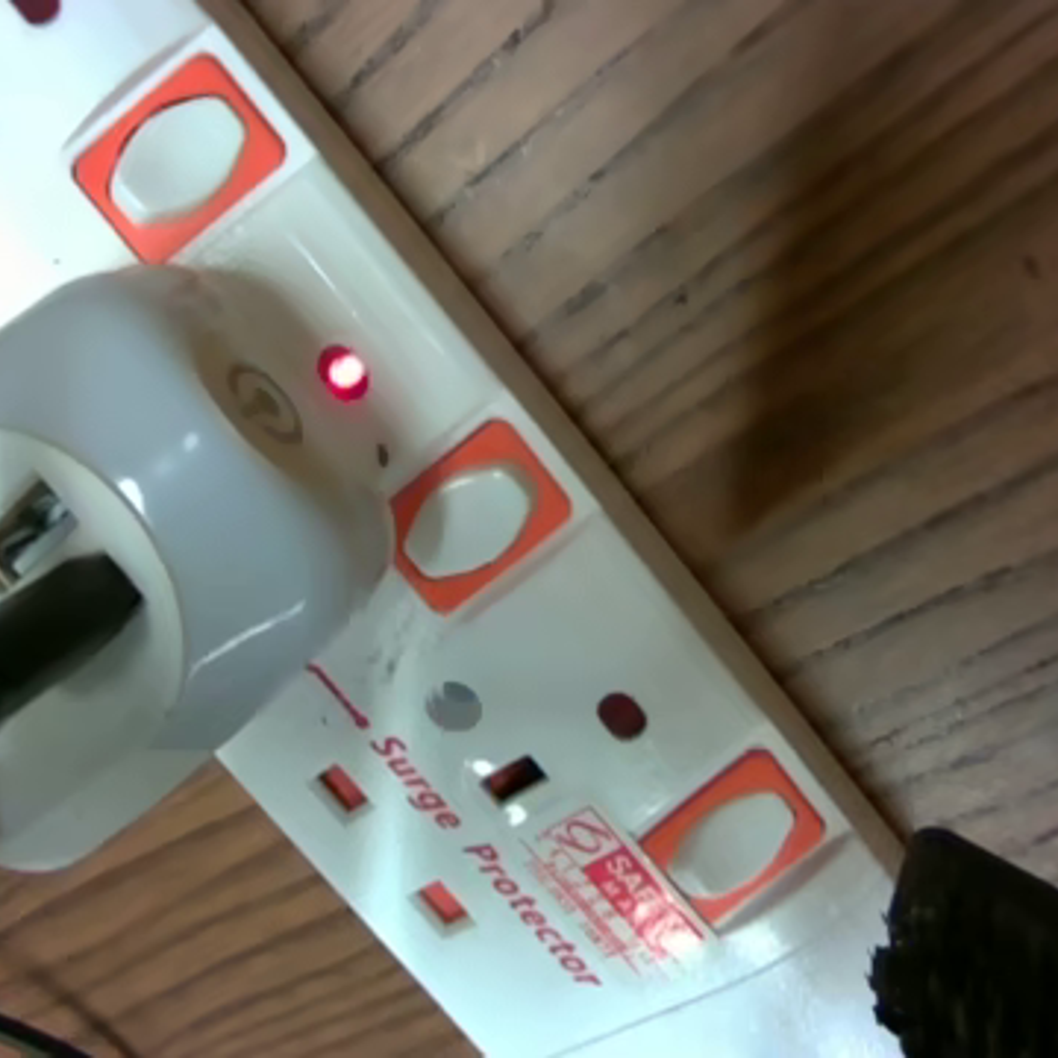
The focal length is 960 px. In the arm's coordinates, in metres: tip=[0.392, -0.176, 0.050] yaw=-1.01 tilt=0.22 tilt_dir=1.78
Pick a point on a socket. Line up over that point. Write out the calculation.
Socket: at (504, 747)
Where the gripper would land: (486, 712)
Gap right in the picture ≈ 0.002 m
Gap up in the picture ≈ -0.005 m
Picture right, in the arm's axes = (cos(yaw), sin(yaw)) = (cos(-1.01), sin(-1.01)) = (0.532, -0.847)
Picture up, in the arm's axes = (-sin(yaw), cos(yaw)) = (0.847, 0.532)
Move = gap right × picture right + gap up × picture up = 0.002 × (0.532, -0.847) + (-0.005) × (0.847, 0.532) = (-0.003, -0.004) m
Target = tip + move = (0.392, -0.176) + (-0.003, -0.004) = (0.389, -0.180) m
Length of the move = √((-0.003)² + (-0.004)²) = 0.005 m
Already lined up (within 0.02 m)? 0.005 < 0.02, so yes
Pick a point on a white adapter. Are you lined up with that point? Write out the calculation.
White adapter: at (157, 501)
Where the gripper would land: (486, 712)
Gap right in the picture ≈ -0.026 m
Gap up in the picture ≈ 0.038 m
Picture right, in the arm's axes = (cos(yaw), sin(yaw)) = (cos(-1.01), sin(-1.01)) = (0.532, -0.847)
Picture up, in the arm's axes = (-sin(yaw), cos(yaw)) = (0.847, 0.532)
Move = gap right × picture right + gap up × picture up = -0.026 × (0.532, -0.847) + 0.038 × (0.847, 0.532) = (0.018, 0.042) m
Target = tip + move = (0.392, -0.176) + (0.018, 0.042) = (0.410, -0.134) m
Length of the move = √(0.018² + 0.042²) = 0.046 m
Lined up (within 0.02 m)? 0.046 ≥ 0.02, so no
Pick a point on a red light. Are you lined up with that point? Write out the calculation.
Red light: at (348, 374)
Where the gripper would land: (486, 712)
Gap right in the picture ≈ -0.018 m
Gap up in the picture ≈ 0.043 m
Picture right, in the arm's axes = (cos(yaw), sin(yaw)) = (cos(-1.01), sin(-1.01)) = (0.532, -0.847)
Picture up, in the arm's axes = (-sin(yaw), cos(yaw)) = (0.847, 0.532)
Move = gap right × picture right + gap up × picture up = -0.018 × (0.532, -0.847) + 0.043 × (0.847, 0.532) = (0.027, 0.038) m
Target = tip + move = (0.392, -0.176) + (0.027, 0.038) = (0.419, -0.138) m
Length of the move = √(0.027² + 0.038²) = 0.047 m
Lined up (within 0.02 m)? 0.047 ≥ 0.02, so no
